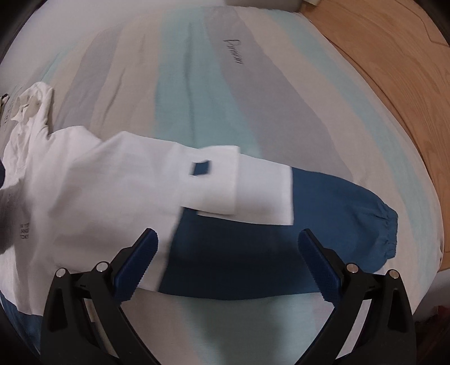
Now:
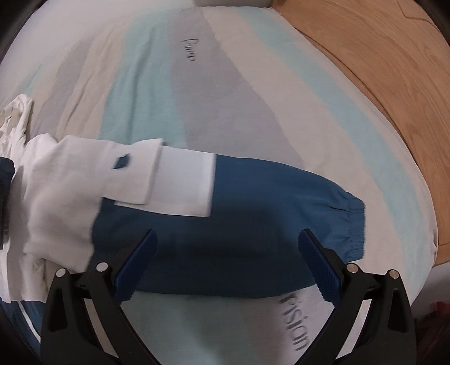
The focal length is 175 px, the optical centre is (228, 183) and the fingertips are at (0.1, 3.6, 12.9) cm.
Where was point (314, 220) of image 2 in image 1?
[367, 227]
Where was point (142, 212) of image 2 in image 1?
[229, 222]
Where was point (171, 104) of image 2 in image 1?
[233, 109]
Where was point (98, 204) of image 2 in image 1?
[177, 214]
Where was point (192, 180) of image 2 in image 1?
[274, 190]
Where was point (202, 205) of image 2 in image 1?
[285, 215]
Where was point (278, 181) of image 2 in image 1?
[341, 194]
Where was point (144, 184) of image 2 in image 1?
[230, 194]
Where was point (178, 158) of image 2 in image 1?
[257, 168]
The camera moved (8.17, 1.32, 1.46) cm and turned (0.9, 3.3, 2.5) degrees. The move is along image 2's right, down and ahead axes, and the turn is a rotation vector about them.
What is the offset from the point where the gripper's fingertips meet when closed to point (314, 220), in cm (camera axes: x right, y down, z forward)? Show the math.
Same point in image 1: (367, 227)
Lens distortion: too large to triangulate
Depth by eye ≈ 16.9 cm
Right of the camera ≈ 9.3 cm
Down from the camera ≈ 4.0 cm
Offset = (right, down, depth) - fingertips = (9.3, 4.0, 16.9) - (0.1, 3.6, 12.9) = (9.2, 0.4, 4.0) cm
Is that point where the fingertips would close? no
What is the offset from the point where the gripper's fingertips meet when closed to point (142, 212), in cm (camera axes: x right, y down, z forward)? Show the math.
Same point in image 1: (229, 222)
Lens distortion: too large to triangulate
Depth by eye ≈ 16.1 cm
Right of the camera ≈ -8.8 cm
Down from the camera ≈ 2.9 cm
Offset = (right, down, depth) - fingertips = (-8.8, 2.9, 16.1) - (0.1, 3.6, 12.9) = (-8.9, -0.7, 3.2) cm
Is that point where the fingertips would close? no
